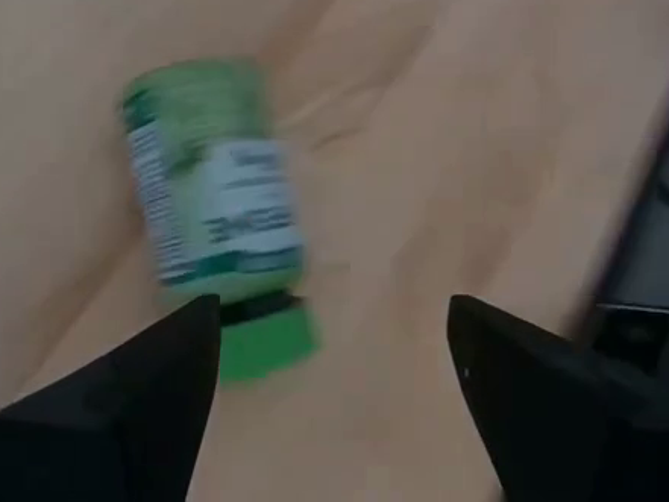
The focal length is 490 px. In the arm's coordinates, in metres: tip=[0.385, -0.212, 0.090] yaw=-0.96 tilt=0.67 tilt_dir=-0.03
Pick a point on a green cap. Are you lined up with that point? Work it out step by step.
Green cap: at (267, 341)
Going straight down, the gripper lands at: (268, 319)
Gap right in the image ≈ 0.000 m
Gap up in the image ≈ -0.007 m
Image right, in the arm's axes = (cos(yaw), sin(yaw)) = (cos(-0.96), sin(-0.96)) = (0.574, -0.819)
Image up, in the arm's axes = (-sin(yaw), cos(yaw)) = (0.819, 0.574)
Move = gap right · image right + gap up · image up = 0.000 · (0.574, -0.819) + (-0.007) · (0.819, 0.574) = (-0.006, -0.004) m
Target = tip + move = (0.385, -0.212) + (-0.006, -0.004) = (0.379, -0.216) m
Length of the move = √((-0.006)² + (-0.004)²) = 0.007 m
Lined up (within 0.02 m)? 0.007 < 0.02, so yes
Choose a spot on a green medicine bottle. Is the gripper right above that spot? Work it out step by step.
Green medicine bottle: at (207, 153)
Going straight down, the gripper lands at: (268, 319)
Gap right in the image ≈ -0.020 m
Gap up in the image ≈ 0.048 m
Image right, in the arm's axes = (cos(yaw), sin(yaw)) = (cos(-0.96), sin(-0.96)) = (0.574, -0.819)
Image up, in the arm's axes = (-sin(yaw), cos(yaw)) = (0.819, 0.574)
Move = gap right · image right + gap up · image up = -0.020 · (0.574, -0.819) + 0.048 · (0.819, 0.574) = (0.028, 0.044) m
Target = tip + move = (0.385, -0.212) + (0.028, 0.044) = (0.413, -0.168) m
Length of the move = √(0.028² + 0.044²) = 0.052 m
Lined up (within 0.02 m)? 0.052 ≥ 0.02, so no
